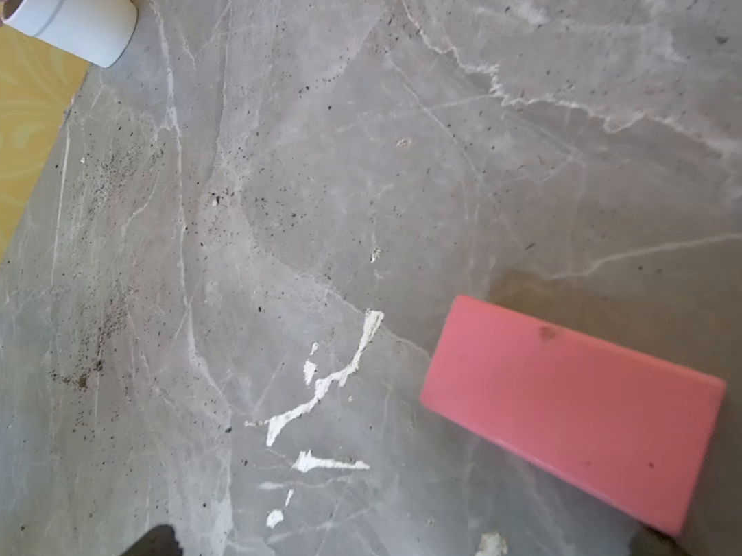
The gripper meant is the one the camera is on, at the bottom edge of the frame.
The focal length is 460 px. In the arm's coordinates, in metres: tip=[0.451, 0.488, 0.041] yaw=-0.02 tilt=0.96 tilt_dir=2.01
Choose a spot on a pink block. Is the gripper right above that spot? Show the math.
Pink block: at (601, 412)
Where the gripper would land: (455, 539)
Offset right in the picture ≈ 0.041 m
Offset up in the picture ≈ 0.025 m
Picture right, in the arm's axes = (cos(yaw), sin(yaw)) = (cos(-0.02), sin(-0.02)) = (1.000, -0.020)
Picture up, in the arm's axes = (-sin(yaw), cos(yaw)) = (0.020, 1.000)
Move = offset right * picture right + offset up * picture up = 0.041 * (1.000, -0.020) + 0.025 * (0.020, 1.000) = (0.042, 0.024) m
Target = tip + move = (0.451, 0.488) + (0.042, 0.024) = (0.493, 0.512) m
Length of the move = sqrt(0.042^2 + 0.024^2) = 0.048 m
Lined up (within 0.02 m)? 0.048 >= 0.02, so no
